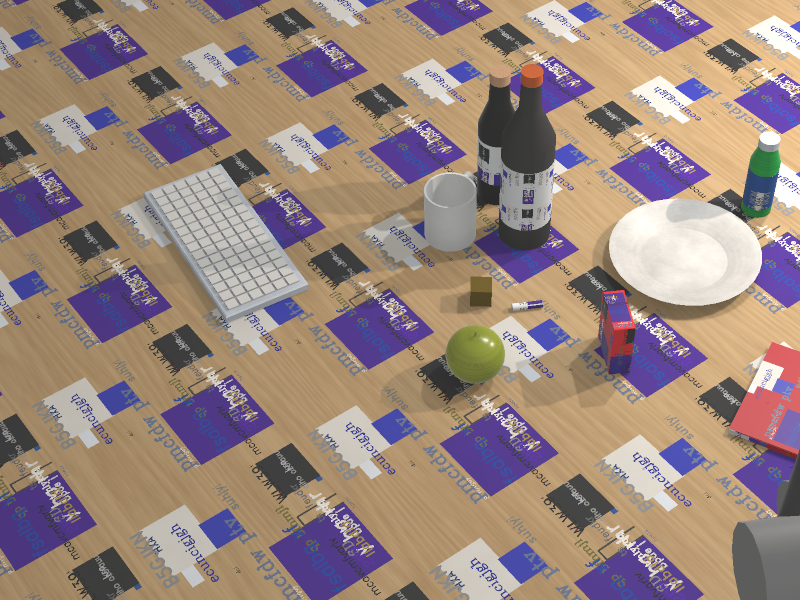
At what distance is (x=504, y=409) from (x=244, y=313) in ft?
1.312

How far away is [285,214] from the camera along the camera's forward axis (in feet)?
7.492

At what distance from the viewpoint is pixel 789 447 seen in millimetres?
1948

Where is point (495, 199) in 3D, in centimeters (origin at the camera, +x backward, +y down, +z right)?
(-227.8, -15.1, 14.4)

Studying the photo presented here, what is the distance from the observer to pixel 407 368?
206.8 centimetres

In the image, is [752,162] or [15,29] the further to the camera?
[15,29]

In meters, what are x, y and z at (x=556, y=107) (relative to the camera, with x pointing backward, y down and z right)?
(-2.440, -0.311, 0.252)

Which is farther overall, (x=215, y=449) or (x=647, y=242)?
(x=647, y=242)

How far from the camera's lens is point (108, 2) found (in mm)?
2667

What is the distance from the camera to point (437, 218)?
2.179m

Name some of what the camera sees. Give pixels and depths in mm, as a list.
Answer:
- box [616, 332]: 1989 mm

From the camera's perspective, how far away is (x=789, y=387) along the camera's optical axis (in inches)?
79.40

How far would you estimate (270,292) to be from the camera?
2151 millimetres

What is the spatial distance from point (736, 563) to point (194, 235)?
3.617 feet

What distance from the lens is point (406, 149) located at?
7.804ft

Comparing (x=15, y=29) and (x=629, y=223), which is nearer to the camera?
(x=629, y=223)

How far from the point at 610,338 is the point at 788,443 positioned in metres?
0.266

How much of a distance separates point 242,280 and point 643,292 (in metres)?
0.570
